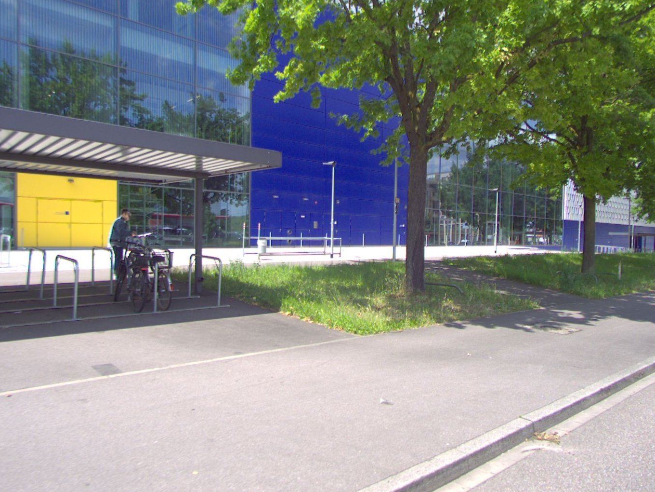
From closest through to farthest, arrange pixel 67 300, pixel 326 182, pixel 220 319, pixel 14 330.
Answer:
pixel 14 330, pixel 220 319, pixel 67 300, pixel 326 182

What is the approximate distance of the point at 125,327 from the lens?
655 centimetres

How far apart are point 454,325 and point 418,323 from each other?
61 cm

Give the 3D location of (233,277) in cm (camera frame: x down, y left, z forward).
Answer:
(75, 233, 1182)

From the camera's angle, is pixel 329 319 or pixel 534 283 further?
pixel 534 283

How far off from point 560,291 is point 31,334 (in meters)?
12.9

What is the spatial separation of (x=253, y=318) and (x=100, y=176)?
5722 mm

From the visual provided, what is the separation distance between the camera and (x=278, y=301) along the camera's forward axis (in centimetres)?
853

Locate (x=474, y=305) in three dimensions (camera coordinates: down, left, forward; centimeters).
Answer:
(121, -309, 1021)

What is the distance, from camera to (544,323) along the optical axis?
864 centimetres

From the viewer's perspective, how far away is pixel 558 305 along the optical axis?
11399 mm

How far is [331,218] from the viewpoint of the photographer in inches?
1234

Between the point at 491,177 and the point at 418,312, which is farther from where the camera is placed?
the point at 491,177

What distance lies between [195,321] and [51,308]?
249cm

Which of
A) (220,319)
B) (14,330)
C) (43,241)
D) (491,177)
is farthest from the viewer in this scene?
(491,177)

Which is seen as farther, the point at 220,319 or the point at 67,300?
the point at 67,300

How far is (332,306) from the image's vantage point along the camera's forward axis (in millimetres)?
7885

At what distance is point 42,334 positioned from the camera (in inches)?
235

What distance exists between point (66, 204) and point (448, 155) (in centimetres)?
1731

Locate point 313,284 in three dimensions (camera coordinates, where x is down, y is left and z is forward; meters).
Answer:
(0.91, 0.34, 11.69)

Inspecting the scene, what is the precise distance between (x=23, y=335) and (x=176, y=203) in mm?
35460

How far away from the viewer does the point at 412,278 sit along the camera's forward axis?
451 inches

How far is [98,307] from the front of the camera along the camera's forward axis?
7.93 meters
